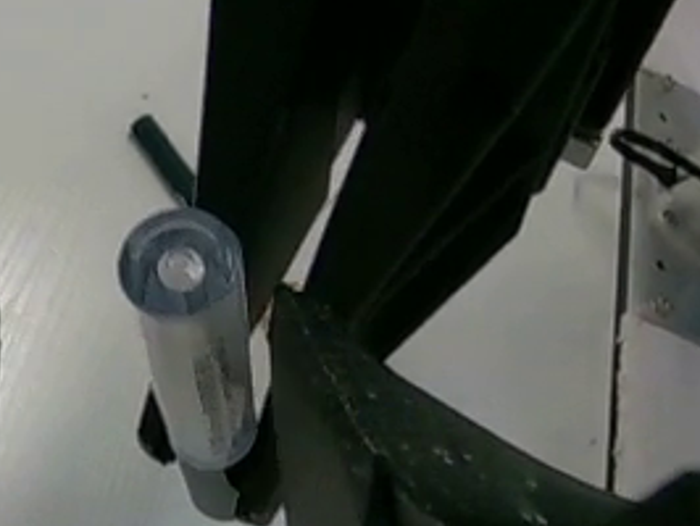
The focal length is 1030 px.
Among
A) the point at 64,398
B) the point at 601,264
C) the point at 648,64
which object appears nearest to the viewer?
the point at 64,398

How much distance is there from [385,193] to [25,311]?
32.4cm

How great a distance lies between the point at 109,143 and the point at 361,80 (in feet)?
1.09

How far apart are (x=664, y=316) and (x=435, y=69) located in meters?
0.50

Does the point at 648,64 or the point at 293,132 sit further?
the point at 648,64

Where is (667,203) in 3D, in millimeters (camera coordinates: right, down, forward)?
(185, -37, 648)

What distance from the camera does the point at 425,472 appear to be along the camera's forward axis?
0.08m

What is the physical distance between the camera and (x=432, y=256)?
0.18 m

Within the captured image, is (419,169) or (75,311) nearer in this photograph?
(419,169)

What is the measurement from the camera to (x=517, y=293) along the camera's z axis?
579 millimetres

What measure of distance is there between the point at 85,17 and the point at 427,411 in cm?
47.9

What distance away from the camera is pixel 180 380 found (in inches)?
5.32

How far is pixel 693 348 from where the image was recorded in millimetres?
617

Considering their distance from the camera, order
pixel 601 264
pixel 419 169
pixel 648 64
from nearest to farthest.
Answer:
pixel 419 169
pixel 601 264
pixel 648 64

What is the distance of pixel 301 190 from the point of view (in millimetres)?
180

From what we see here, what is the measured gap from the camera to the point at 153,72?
53.6cm

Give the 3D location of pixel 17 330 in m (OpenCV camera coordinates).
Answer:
(-0.144, 0.030, 0.435)

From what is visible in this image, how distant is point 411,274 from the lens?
183 millimetres

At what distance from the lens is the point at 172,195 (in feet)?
1.66

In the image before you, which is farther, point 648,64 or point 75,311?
point 648,64

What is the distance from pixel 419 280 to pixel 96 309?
0.30 metres

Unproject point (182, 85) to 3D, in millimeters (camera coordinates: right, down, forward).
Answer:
(-89, -95, 541)

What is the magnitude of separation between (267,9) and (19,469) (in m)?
0.31
